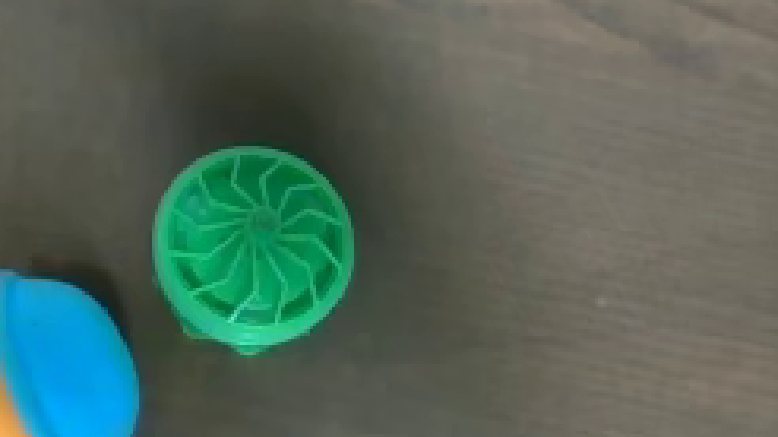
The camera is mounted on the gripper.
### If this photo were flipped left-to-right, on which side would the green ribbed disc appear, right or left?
right

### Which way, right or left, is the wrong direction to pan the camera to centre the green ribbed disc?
right

